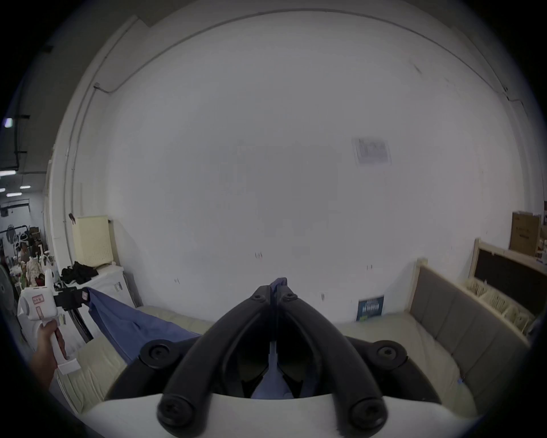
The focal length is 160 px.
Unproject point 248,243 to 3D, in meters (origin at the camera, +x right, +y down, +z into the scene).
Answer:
(-0.138, 0.131, 0.855)

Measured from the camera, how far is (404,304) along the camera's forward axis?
28.78 inches

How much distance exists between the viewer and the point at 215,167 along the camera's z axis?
849 millimetres

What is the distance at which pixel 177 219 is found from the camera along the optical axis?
91.9cm

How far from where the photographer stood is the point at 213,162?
33.39 inches

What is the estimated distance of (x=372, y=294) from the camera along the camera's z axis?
776 mm

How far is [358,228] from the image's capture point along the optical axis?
0.76 m

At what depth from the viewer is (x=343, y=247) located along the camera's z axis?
0.78 m

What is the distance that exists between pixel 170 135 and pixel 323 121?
100.4cm

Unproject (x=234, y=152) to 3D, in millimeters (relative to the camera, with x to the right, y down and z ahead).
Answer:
(-218, -368, 825)

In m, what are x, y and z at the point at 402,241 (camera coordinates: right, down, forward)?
(0.730, 0.128, 0.721)

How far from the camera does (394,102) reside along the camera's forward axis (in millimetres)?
639

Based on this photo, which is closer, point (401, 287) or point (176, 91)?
point (401, 287)

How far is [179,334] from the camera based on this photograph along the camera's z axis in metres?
0.72

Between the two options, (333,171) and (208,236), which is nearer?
(333,171)

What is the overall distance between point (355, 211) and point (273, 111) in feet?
2.31

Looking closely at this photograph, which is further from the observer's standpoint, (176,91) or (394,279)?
(176,91)

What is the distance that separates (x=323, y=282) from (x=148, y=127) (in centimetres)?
169.2

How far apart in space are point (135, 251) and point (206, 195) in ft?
3.00

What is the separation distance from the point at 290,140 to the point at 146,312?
5.203ft

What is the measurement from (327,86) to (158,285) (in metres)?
1.83
